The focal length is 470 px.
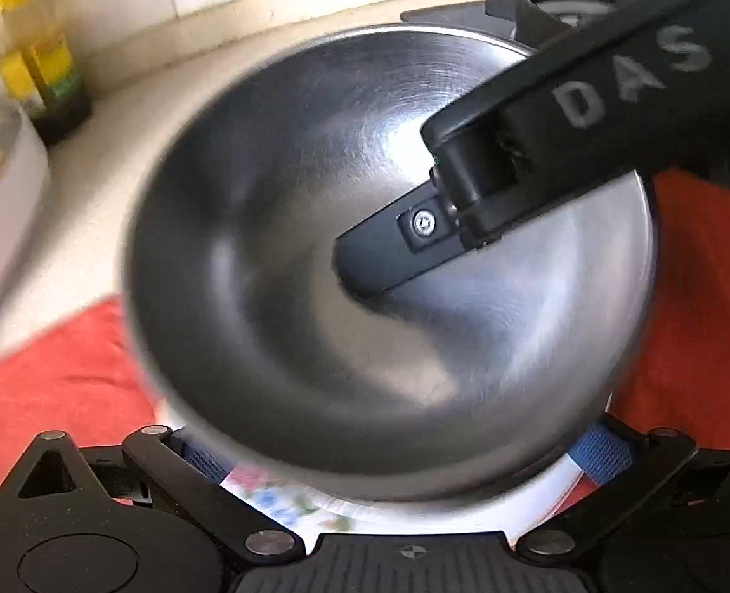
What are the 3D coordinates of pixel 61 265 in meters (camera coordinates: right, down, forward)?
(-0.187, -0.018, 0.248)

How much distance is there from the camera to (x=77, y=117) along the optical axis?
36.6cm

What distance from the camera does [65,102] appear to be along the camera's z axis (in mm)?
354

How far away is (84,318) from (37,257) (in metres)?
0.082

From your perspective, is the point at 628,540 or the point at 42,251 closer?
the point at 628,540

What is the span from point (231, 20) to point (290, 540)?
1.698 feet

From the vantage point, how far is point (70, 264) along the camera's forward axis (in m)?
0.247

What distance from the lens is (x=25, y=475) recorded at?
7.1cm

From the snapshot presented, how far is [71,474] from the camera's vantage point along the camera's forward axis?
7.3cm

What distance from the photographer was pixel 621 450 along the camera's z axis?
9.1 centimetres

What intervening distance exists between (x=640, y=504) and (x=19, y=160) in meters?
0.396

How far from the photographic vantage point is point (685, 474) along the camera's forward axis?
0.237 ft

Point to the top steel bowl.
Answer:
(300, 244)

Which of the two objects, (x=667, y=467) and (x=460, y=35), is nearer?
(x=667, y=467)

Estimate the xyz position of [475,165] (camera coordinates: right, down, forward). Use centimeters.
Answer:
(2.0, -2.4, 8.4)

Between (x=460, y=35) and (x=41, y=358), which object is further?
(x=41, y=358)

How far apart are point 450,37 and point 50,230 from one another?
28.4 centimetres

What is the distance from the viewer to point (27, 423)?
18.8 cm
